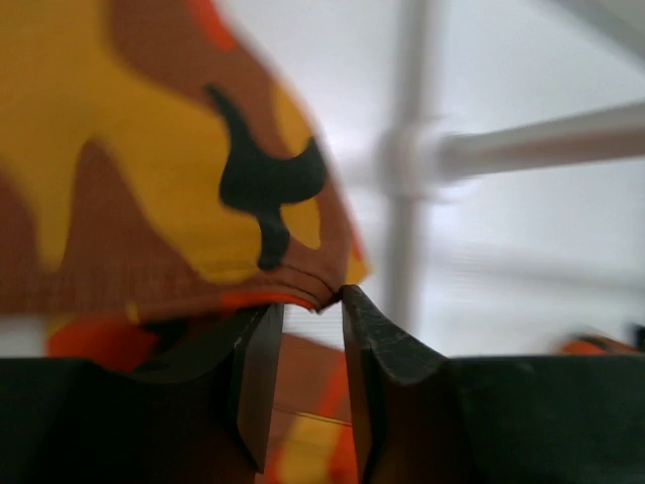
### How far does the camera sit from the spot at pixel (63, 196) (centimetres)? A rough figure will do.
about 14cm

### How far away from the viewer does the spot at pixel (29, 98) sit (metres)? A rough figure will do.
about 0.14m

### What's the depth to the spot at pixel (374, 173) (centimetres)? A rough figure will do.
about 26cm

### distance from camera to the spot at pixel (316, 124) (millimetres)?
about 241mm

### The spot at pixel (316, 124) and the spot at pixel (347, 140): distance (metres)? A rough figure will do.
about 0.02m

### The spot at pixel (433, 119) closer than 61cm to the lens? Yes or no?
yes

